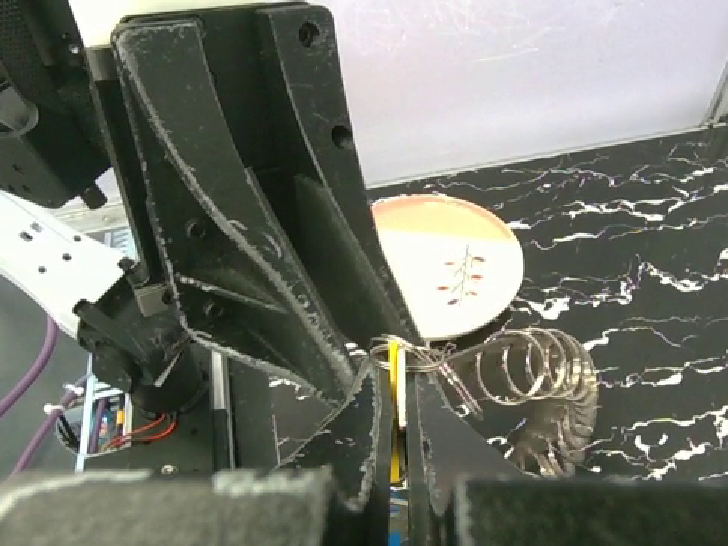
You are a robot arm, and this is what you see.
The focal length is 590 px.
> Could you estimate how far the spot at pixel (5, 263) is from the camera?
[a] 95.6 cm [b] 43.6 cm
b
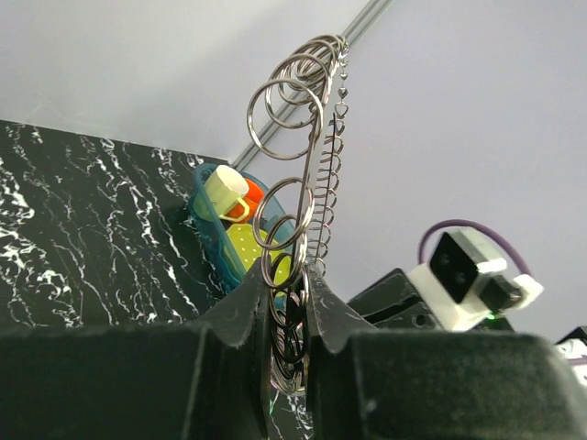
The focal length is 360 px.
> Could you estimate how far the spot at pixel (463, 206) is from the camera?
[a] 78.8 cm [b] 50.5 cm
a
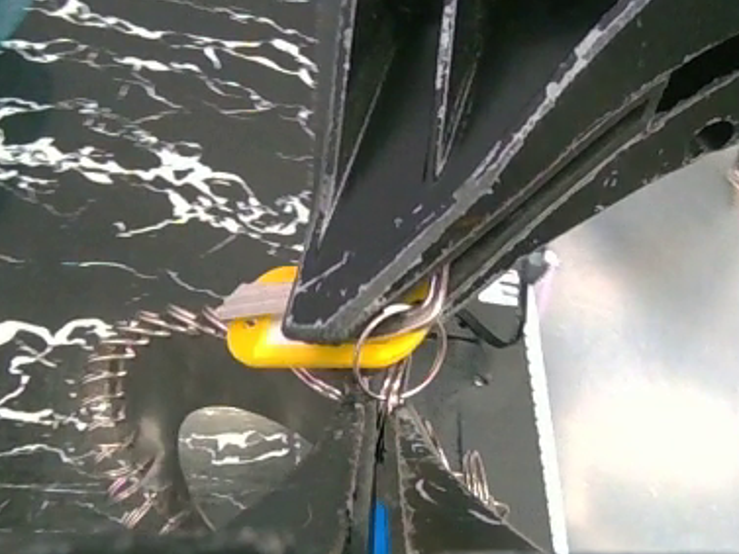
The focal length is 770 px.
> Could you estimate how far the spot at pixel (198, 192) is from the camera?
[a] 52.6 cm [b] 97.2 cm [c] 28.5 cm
a
